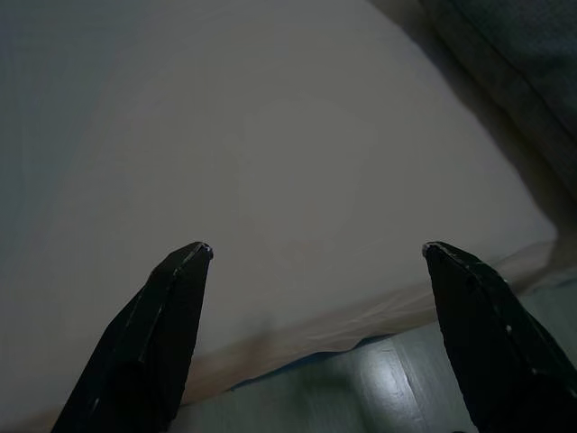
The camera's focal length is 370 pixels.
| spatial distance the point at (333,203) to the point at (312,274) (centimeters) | 7 |
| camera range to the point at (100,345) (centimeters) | 7 |
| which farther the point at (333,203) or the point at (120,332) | point at (333,203) |
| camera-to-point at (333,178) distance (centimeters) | 37 |
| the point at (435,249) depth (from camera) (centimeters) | 11 |
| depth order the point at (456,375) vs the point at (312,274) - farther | point at (312,274) |
